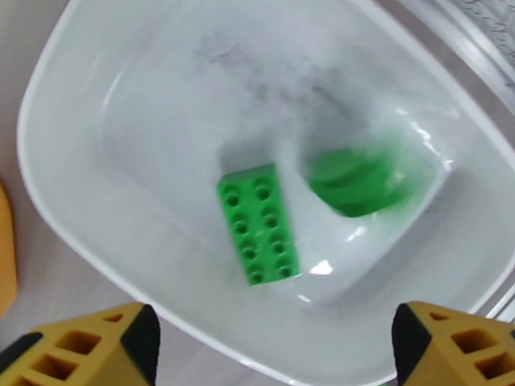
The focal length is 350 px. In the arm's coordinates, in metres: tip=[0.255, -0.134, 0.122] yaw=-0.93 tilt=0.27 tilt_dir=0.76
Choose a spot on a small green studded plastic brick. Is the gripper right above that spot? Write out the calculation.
Small green studded plastic brick: pixel (250, 197)
Going straight down, the gripper lands at: (292, 199)
Error right in the picture: about -0.021 m
Error up in the picture: about 0.009 m
Picture right, in the arm's axes = (cos(yaw), sin(yaw)) = (cos(-0.93), sin(-0.93)) = (0.598, -0.802)
Picture up, in the arm's axes = (-sin(yaw), cos(yaw)) = (0.802, 0.598)
Move = error right * picture right + error up * picture up = -0.021 * (0.598, -0.802) + 0.009 * (0.802, 0.598) = (-0.005, 0.022) m
Target = tip + move = (0.255, -0.134) + (-0.005, 0.022) = (0.250, -0.112) m
Length of the move = sqrt((-0.005)^2 + 0.022^2) = 0.023 m
Lined up (within 0.02 m)? 0.023 >= 0.02, so no
